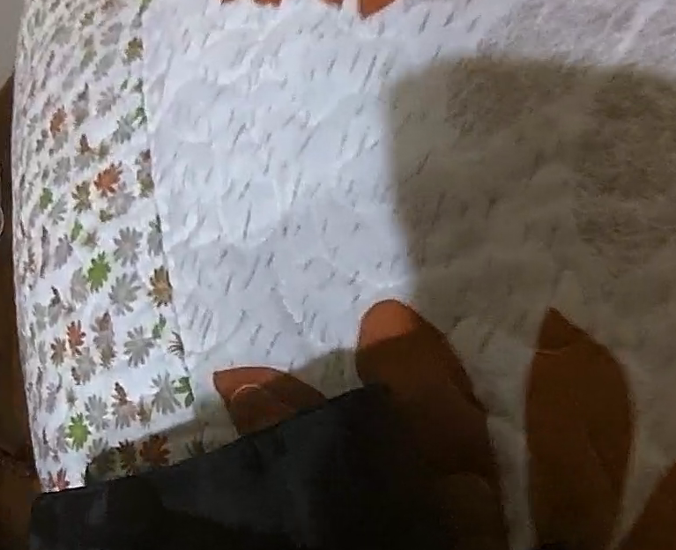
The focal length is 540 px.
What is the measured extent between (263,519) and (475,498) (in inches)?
1.88

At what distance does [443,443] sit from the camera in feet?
0.381

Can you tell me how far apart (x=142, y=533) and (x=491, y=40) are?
14.9cm

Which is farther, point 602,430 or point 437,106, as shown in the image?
point 437,106

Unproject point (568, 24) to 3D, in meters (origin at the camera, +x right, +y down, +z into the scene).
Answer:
(0.053, -0.062, 0.110)

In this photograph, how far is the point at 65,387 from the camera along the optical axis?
18.8 centimetres

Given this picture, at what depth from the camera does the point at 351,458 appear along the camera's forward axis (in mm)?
106

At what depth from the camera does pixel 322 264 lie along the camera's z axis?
0.135m

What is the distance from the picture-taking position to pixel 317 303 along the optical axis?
0.441 feet

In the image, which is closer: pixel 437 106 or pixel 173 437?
pixel 437 106

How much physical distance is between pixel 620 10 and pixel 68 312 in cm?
20.2

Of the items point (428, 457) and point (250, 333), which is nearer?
point (428, 457)

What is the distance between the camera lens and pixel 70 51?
0.715 feet

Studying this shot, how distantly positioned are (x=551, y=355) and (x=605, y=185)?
38mm

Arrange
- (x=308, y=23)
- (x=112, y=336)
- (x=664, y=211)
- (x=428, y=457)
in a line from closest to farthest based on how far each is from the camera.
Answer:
(x=664, y=211) → (x=428, y=457) → (x=308, y=23) → (x=112, y=336)

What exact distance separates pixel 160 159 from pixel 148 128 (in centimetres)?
1.6

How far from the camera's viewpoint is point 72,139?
0.660ft

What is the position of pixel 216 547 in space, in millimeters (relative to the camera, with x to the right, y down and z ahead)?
(-28, 61, 110)

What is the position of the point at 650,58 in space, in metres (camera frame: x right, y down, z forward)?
(0.069, -0.053, 0.100)

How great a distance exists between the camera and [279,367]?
0.455 feet

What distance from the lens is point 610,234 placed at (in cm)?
10.3

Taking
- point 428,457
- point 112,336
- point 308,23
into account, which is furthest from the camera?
point 112,336

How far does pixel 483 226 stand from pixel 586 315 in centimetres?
2.9
